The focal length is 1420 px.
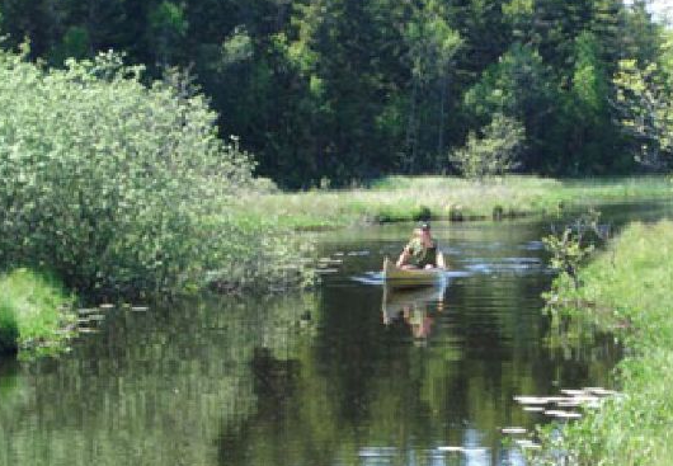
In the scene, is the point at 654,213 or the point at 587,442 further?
the point at 654,213

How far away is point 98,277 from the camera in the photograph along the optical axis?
32.0 meters

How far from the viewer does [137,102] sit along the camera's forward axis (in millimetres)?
34500

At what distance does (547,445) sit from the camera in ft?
54.8

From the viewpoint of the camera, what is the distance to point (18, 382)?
74.2ft

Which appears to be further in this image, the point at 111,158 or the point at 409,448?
the point at 111,158

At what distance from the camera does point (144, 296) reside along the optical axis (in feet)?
109

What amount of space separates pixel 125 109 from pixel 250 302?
216 inches

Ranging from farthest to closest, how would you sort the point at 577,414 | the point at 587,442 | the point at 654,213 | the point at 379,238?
the point at 654,213, the point at 379,238, the point at 577,414, the point at 587,442

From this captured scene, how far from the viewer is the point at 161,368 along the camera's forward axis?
2437 centimetres

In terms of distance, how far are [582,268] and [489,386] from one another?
15.1m

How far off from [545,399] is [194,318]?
11916 millimetres

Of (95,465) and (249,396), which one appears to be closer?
(95,465)

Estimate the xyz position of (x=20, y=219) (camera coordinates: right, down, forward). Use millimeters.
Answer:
(-6668, -296, 30158)

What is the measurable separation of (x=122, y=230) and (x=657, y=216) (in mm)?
36216

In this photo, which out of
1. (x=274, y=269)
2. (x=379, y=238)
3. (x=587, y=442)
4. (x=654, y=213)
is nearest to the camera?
(x=587, y=442)

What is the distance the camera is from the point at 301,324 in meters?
30.0

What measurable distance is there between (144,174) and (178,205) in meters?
1.05

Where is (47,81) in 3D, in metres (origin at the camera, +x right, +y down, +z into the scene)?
(-6.60, -3.46, 32.60)

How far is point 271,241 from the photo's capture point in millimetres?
35918

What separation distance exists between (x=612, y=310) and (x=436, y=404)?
10153 millimetres

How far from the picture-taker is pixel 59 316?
28.1 metres

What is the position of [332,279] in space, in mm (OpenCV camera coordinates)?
(-122, 1289, 38985)
